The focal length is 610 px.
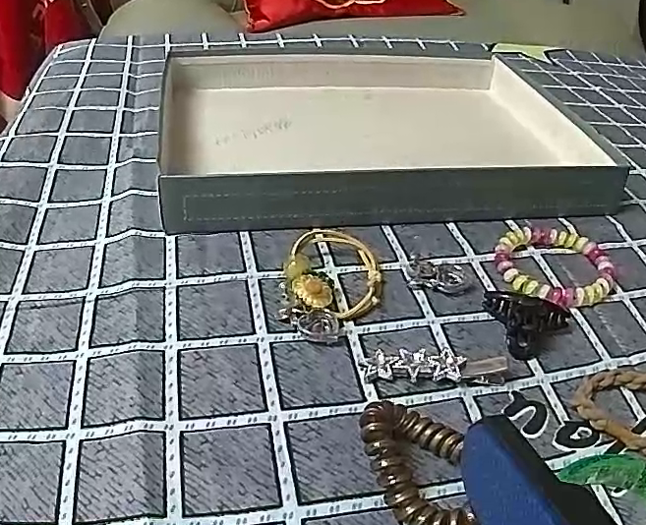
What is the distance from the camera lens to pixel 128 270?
28.8 centimetres

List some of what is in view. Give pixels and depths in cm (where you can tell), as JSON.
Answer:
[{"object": "brown bead bracelet", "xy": [409, 470]}, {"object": "flower charm", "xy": [312, 287], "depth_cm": 27.4}, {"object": "grey tray", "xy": [386, 200], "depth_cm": 32.5}, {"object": "pastel bead bracelet", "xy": [557, 263]}, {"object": "star hair clip", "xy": [426, 364], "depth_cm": 24.9}]

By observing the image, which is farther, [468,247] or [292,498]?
[468,247]

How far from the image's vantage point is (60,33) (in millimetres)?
885

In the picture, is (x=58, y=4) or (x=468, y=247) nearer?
(x=468, y=247)

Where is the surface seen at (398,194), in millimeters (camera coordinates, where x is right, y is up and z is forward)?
(41, 36, 324)

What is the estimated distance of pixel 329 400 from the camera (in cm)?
23.4

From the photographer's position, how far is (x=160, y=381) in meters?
0.234

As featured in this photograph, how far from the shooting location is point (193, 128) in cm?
41.0

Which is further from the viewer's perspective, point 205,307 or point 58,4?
point 58,4

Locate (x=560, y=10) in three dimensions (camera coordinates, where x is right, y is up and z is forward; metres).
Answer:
(0.503, 0.495, 1.094)

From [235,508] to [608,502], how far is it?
14.0cm

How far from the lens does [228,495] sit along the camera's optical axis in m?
0.195

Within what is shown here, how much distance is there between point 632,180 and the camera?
41.1 cm

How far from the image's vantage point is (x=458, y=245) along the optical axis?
32.8 centimetres

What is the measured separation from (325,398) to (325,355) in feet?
0.079

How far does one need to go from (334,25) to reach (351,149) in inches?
26.62

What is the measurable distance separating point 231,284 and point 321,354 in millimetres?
60
